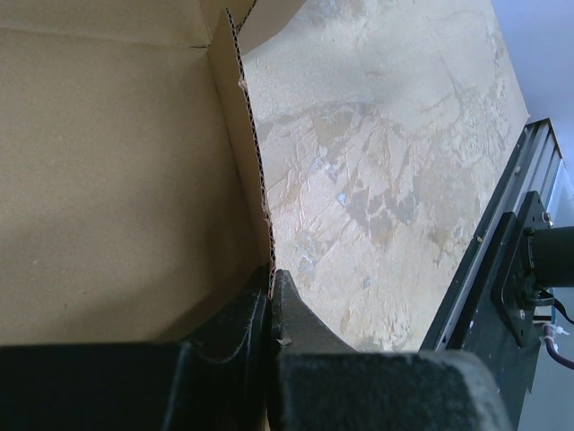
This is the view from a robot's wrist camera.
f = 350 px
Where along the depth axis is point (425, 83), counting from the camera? Approximately 0.305 m.
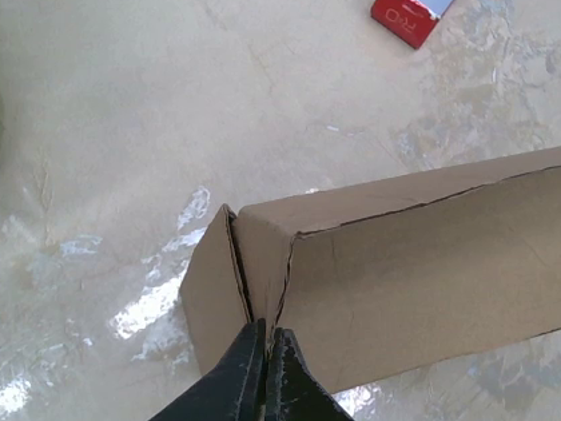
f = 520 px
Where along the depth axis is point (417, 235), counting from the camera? Approximately 0.177 m.
